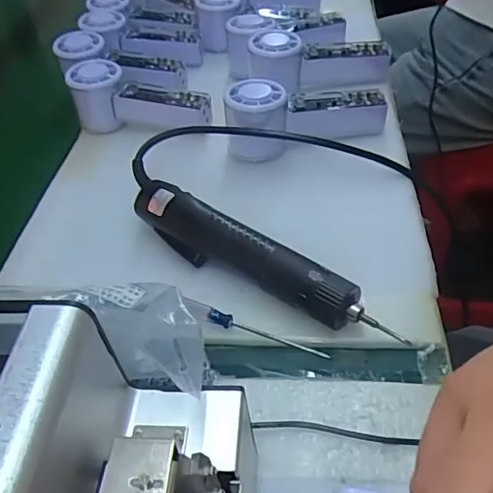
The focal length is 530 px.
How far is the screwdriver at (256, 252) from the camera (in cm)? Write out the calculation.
Edges: (137, 194), (411, 344)
True span across the line of sight ≈ 22.8 cm
Apparent span = √((411 - 137)² + (344 - 194)²) = 312 px
Depth = focal length × true span / apparent span = 530 × 22.8 / 312 = 38.7 cm
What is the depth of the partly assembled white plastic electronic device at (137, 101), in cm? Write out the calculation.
Edges: (75, 106), (210, 96)
True span across the line of sight ≈ 14.3 cm
Apparent span = √((210 - 75)² + (106 - 96)²) = 135 px
Depth = focal length × true span / apparent span = 530 × 14.3 / 135 = 56.1 cm
